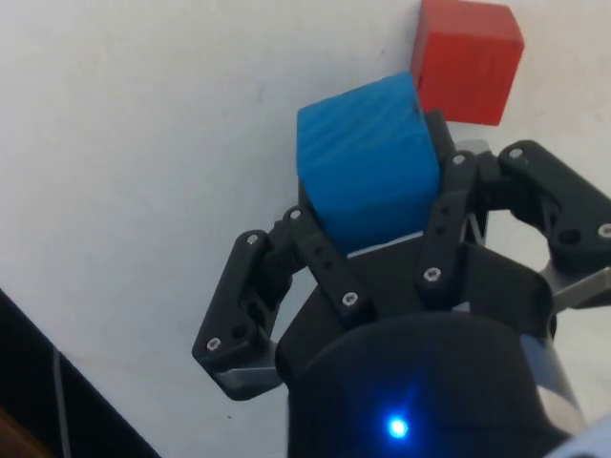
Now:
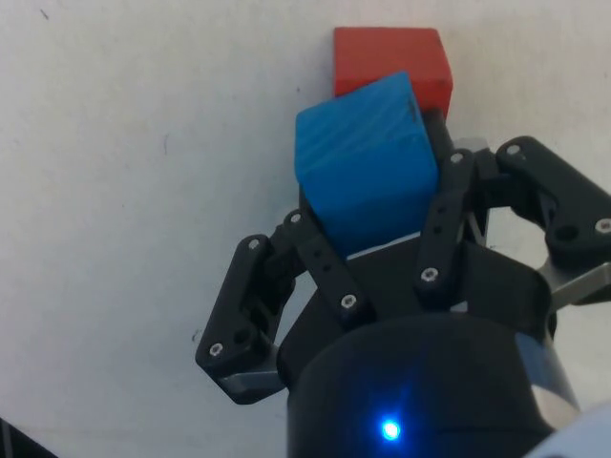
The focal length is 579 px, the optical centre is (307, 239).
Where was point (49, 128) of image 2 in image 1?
[163, 65]
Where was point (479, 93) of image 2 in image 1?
[537, 68]
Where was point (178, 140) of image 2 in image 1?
[270, 87]
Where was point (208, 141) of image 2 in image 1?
[296, 91]
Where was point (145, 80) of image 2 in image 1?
[254, 30]
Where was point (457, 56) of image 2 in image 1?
[523, 34]
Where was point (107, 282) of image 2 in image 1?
[181, 217]
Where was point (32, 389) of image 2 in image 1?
[91, 317]
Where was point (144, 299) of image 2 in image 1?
[211, 236]
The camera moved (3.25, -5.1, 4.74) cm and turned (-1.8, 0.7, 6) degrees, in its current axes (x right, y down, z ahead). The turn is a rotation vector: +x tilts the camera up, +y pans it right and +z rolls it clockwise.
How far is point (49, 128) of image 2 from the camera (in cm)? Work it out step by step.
Same point in image 1: (163, 65)
Lens distortion: small
With the camera's turn undone = (163, 65) rotated by (1.8, -0.7, -6) degrees = (135, 61)
Disparity in x = 135 − 49 = 86 px
Pixels from centre = 135 − 307 = -172 px
Depth = (focal length × move right − pixels from centre × move ahead) ÷ disparity = (579 × 3.25 − (-172) × 4.74) ÷ 86 = (1881.75 − (-815.28)) ÷ 86 = 2697.03 ÷ 86 = 31.4 cm
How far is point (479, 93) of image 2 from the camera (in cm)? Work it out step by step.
Same point in image 1: (537, 68)
Lens distortion: small
With the camera's turn undone = (537, 68) rotated by (1.8, -0.7, -6) degrees = (511, 26)
Disparity in y = 26 − 93 = -67 px
Pixels from centre = 26 − 239 = -213 px
Depth = (focal length × move down − pixels from centre × move ahead) ÷ disparity = (579 × (-5.1) − (-213) × 4.74) ÷ (-67) = (-2952.9 − (-1009.62)) ÷ (-67) = -1943.28 ÷ (-67) = 29.0 cm
